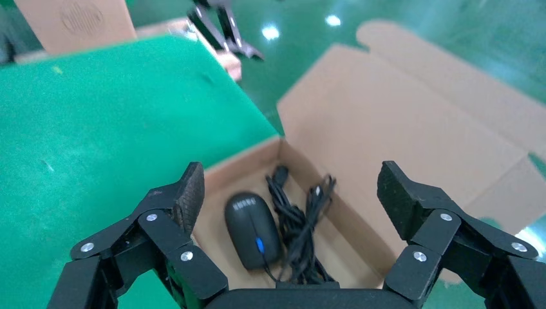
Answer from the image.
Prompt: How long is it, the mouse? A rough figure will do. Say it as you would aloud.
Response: Four inches.

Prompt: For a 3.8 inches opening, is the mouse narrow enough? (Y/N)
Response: Y.

